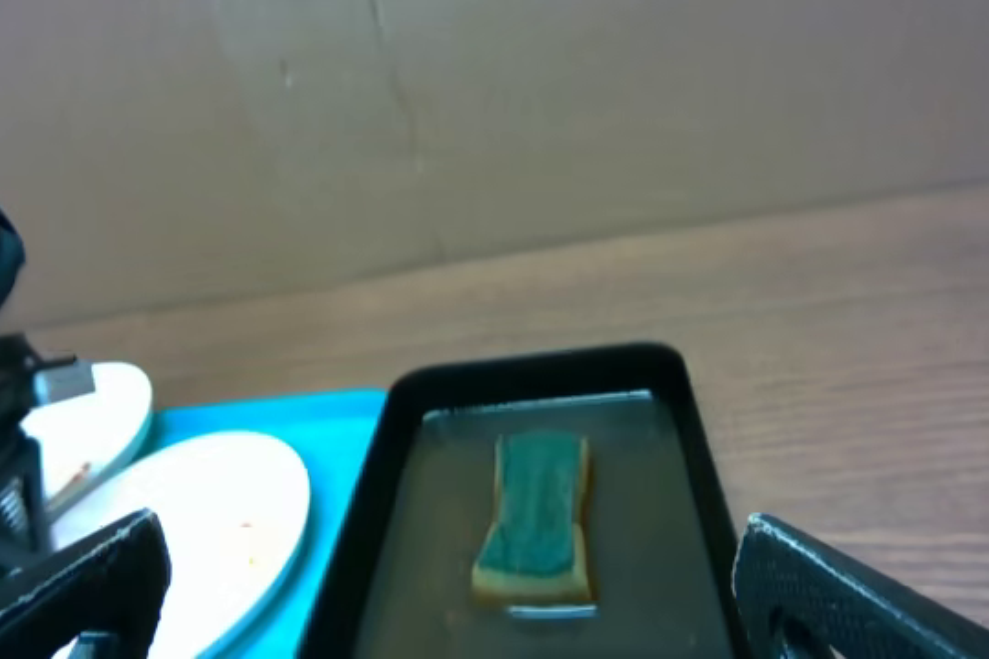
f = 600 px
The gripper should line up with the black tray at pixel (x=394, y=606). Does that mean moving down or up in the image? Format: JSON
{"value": "down"}
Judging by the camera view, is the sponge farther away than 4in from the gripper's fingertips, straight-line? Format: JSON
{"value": true}
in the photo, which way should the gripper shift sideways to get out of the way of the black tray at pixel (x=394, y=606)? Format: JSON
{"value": "right"}
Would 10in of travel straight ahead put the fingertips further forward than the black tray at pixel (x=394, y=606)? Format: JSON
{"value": true}
